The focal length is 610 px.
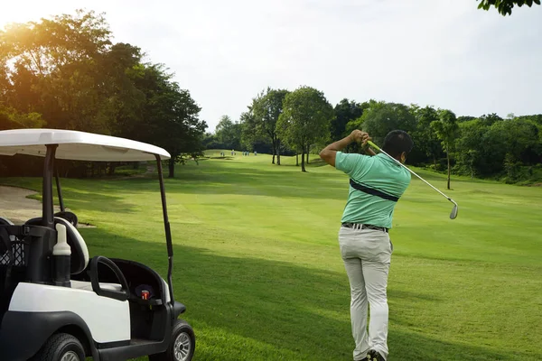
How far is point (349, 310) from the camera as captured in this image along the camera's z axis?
8602 mm

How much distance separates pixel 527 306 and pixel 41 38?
4276 cm

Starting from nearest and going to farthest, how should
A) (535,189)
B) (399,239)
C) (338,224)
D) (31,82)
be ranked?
1. (399,239)
2. (338,224)
3. (31,82)
4. (535,189)

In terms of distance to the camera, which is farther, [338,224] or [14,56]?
[14,56]

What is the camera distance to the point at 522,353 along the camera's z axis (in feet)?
23.1

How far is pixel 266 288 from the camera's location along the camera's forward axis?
970 centimetres

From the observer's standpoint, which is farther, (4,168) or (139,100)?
(139,100)

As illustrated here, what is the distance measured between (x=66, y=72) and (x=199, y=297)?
41464mm

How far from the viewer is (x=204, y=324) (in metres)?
6.62

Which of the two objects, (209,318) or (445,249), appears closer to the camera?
(209,318)

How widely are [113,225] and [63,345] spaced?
16.6m

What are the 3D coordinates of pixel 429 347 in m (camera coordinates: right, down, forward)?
(1.77, 1.88, 6.82)

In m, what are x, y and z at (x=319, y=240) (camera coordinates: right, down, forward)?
(1.60, 1.99, 20.12)

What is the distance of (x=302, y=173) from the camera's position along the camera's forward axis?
68.9 metres

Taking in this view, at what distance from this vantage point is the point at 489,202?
40500 mm

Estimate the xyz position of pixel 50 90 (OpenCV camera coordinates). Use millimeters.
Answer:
(-15958, -6494, 44000)

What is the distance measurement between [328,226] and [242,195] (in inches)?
637

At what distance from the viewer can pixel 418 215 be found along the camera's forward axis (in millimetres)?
29297

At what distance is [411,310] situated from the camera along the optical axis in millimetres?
9086

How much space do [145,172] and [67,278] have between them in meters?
58.9

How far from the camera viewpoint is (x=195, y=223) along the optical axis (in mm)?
24219

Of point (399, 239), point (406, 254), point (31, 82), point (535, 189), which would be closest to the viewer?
point (406, 254)

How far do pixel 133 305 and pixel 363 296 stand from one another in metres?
2.00
